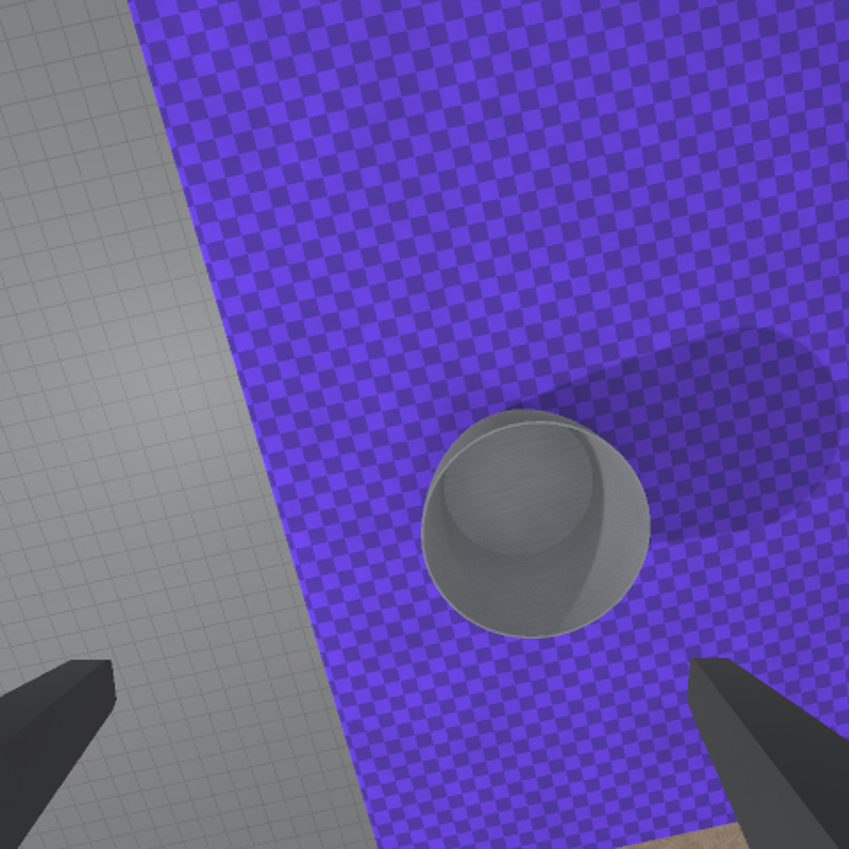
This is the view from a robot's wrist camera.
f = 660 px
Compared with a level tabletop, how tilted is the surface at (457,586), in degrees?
86°
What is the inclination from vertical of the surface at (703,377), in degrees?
90°
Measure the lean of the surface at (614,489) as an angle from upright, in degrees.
8°
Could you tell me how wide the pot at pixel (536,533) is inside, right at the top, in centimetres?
12.9 cm
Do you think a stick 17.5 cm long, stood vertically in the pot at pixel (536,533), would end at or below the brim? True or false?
False
